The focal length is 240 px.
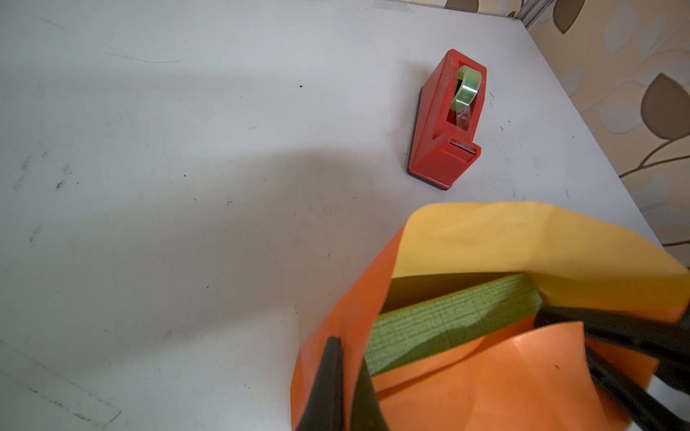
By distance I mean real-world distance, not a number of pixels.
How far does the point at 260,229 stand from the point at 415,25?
1.411 ft

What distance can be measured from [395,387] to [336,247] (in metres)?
0.158

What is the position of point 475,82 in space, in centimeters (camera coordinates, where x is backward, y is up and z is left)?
(-27.5, 14.3, -15.1)

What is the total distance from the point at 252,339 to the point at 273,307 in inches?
1.09

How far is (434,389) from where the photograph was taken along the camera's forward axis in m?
0.097

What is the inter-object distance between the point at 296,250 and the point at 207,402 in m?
0.127

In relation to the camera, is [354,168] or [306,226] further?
[354,168]

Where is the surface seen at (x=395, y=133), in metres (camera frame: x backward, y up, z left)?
(-0.322, 0.102, -0.068)

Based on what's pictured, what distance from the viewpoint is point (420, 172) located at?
0.296 metres

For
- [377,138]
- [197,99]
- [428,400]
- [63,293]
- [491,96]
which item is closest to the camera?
[428,400]

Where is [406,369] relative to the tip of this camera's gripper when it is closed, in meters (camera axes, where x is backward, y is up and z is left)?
(-0.006, -0.009, -0.027)

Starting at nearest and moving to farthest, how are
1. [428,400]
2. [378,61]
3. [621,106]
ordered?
1. [428,400]
2. [378,61]
3. [621,106]

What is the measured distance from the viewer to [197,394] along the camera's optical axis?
0.179m

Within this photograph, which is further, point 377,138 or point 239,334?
point 377,138

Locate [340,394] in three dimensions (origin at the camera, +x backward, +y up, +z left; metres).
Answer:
(-0.069, -0.048, 0.001)

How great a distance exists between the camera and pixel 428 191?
305 mm

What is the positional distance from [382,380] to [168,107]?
295mm

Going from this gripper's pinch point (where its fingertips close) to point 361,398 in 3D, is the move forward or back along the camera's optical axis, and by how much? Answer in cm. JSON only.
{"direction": "back", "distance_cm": 3.0}

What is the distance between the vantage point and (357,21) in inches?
14.93

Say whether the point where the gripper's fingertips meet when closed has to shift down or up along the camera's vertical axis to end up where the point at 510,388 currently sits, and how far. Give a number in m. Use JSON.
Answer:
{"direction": "down", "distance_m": 0.019}

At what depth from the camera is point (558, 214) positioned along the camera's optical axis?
108 mm

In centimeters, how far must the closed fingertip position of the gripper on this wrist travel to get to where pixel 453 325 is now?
5.8

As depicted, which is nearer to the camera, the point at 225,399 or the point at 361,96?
the point at 225,399

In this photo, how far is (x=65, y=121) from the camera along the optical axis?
21.4 centimetres

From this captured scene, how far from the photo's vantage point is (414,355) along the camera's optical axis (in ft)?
0.346

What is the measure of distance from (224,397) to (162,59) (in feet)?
1.043

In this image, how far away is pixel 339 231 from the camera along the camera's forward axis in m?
0.254
